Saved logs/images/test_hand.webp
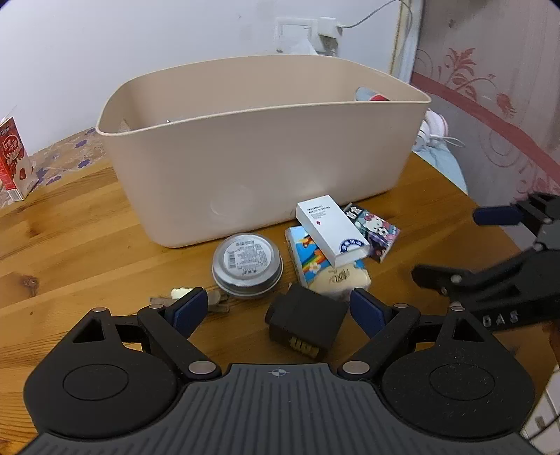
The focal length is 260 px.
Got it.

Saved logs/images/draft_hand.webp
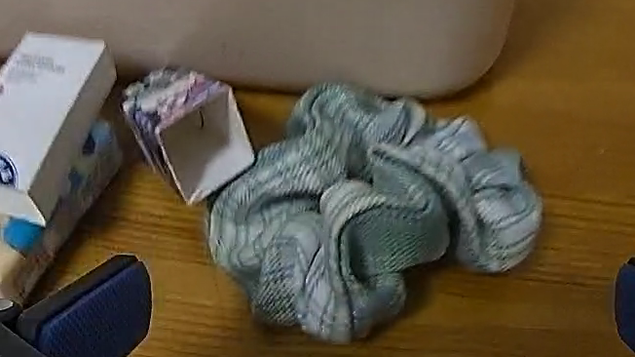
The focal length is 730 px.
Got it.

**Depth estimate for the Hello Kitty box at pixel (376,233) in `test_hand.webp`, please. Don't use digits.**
twenty-one centimetres

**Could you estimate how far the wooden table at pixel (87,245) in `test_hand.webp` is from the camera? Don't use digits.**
twenty-one centimetres

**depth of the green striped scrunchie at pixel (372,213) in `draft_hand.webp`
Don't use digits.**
seventeen centimetres

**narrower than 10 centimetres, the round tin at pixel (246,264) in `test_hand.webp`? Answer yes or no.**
yes

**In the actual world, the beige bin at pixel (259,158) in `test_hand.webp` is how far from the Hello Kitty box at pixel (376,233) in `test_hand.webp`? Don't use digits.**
eleven centimetres

